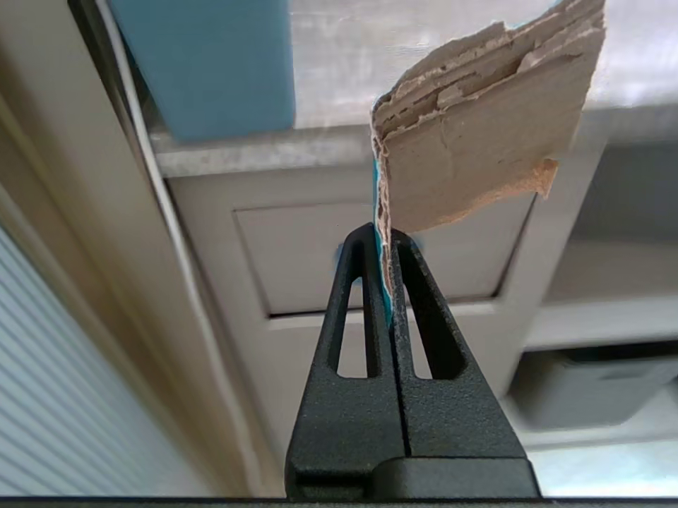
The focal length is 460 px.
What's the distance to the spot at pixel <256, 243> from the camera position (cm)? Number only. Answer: 49.3
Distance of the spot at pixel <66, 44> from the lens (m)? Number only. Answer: 0.274
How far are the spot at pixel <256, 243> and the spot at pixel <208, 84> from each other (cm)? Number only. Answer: 21.1
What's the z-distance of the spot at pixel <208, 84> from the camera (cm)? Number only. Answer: 30.8
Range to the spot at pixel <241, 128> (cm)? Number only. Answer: 33.8
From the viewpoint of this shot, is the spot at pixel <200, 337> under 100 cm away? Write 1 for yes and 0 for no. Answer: 1
